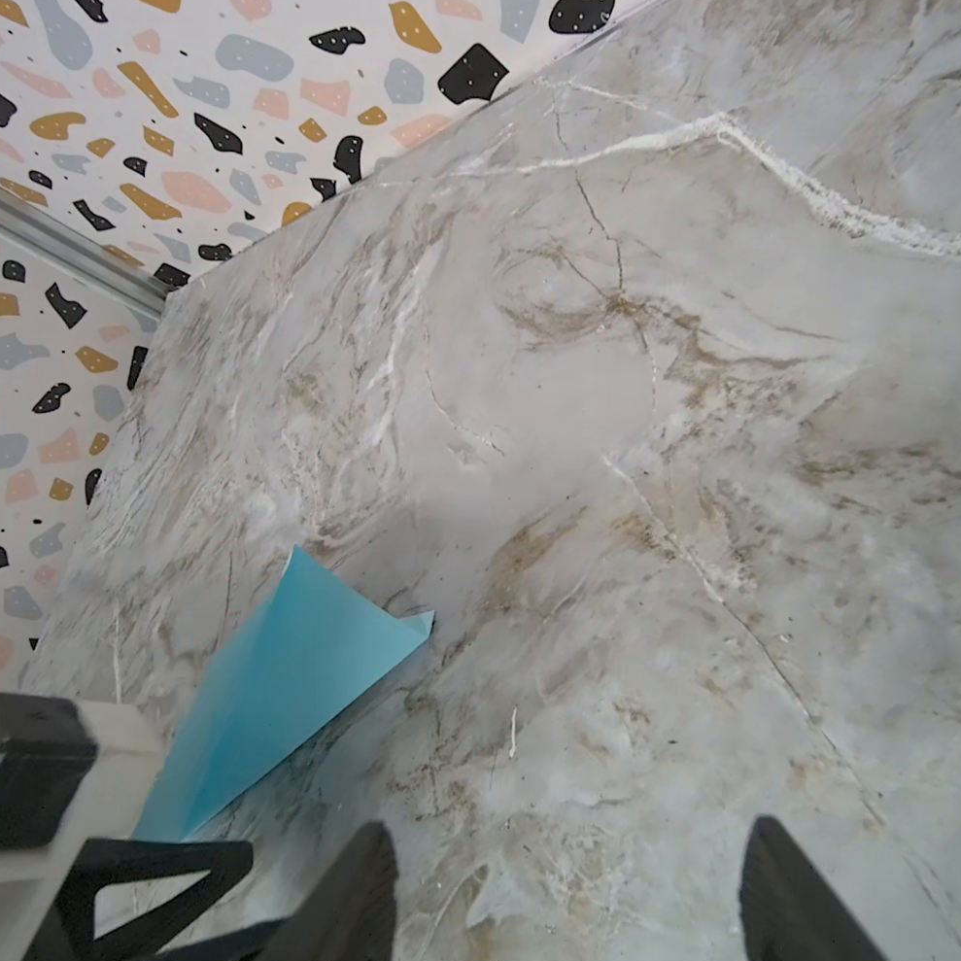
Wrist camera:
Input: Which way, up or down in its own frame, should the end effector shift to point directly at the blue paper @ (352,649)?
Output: down
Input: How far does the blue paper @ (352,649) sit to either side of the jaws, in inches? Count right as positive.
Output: -4.1
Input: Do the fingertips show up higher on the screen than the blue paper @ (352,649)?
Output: no
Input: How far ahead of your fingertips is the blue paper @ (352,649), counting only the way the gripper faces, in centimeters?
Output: 19.3
